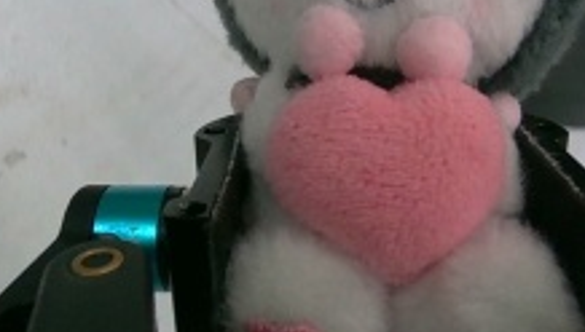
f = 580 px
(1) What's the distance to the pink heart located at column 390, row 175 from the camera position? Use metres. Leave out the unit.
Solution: 0.074
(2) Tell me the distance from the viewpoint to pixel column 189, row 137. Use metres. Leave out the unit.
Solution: 0.255
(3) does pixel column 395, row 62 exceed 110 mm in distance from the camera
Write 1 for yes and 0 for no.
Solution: 0
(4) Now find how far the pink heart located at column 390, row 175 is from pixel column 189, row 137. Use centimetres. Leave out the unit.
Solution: 19.0
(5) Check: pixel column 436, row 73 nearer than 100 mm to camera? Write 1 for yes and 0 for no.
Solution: 1
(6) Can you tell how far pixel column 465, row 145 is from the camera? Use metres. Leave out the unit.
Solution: 0.076
